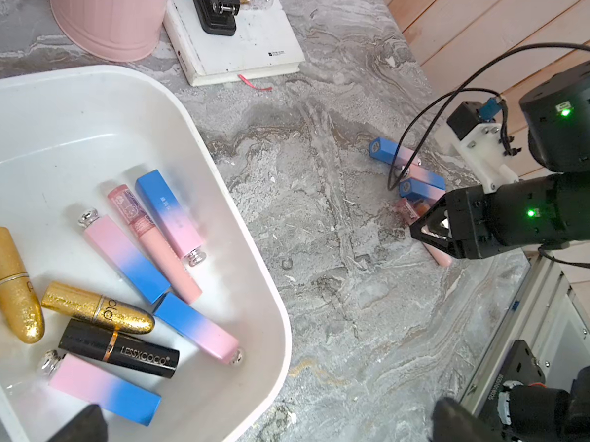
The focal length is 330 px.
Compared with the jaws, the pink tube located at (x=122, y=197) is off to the left.
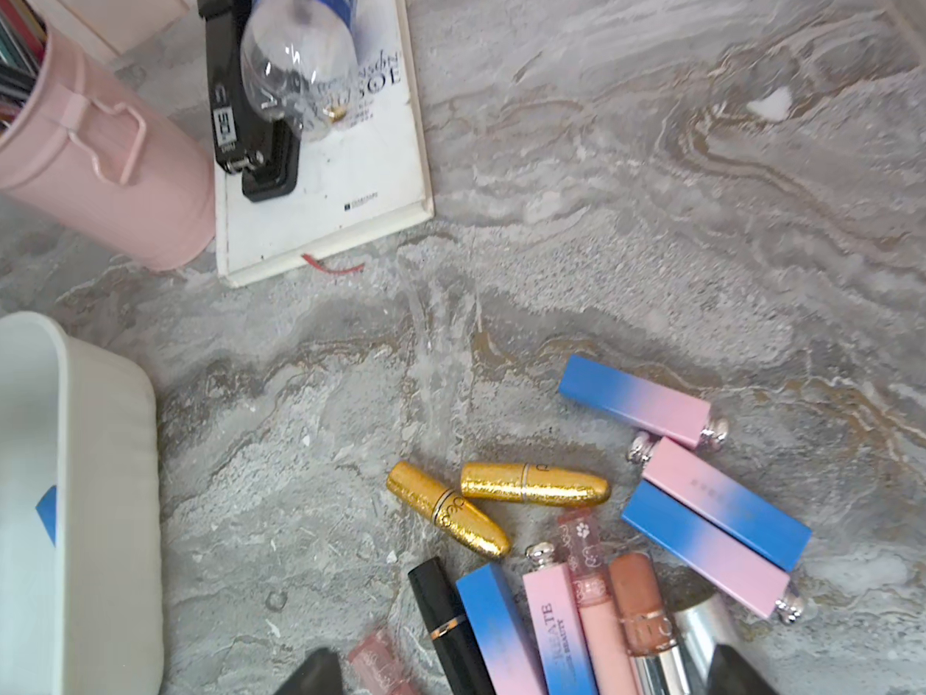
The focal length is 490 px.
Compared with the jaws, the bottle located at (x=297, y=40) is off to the left.
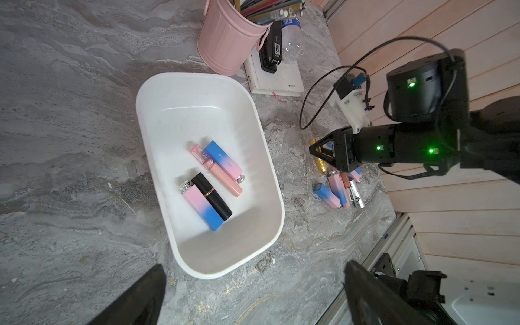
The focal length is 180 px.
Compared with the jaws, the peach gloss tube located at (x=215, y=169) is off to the left.
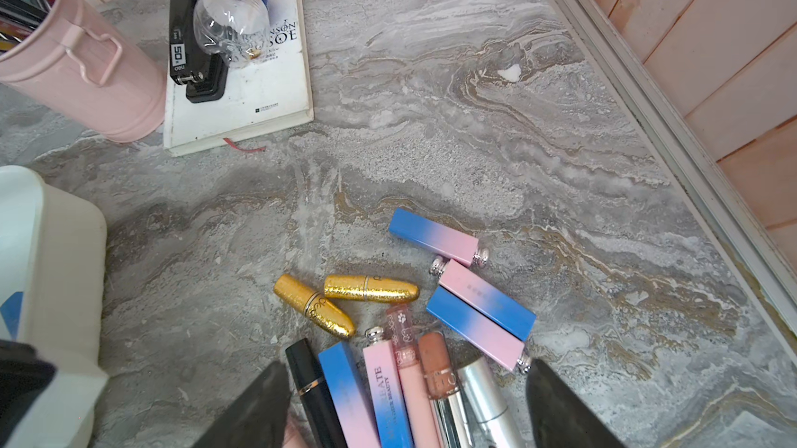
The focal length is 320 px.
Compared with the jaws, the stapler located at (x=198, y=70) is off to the left.
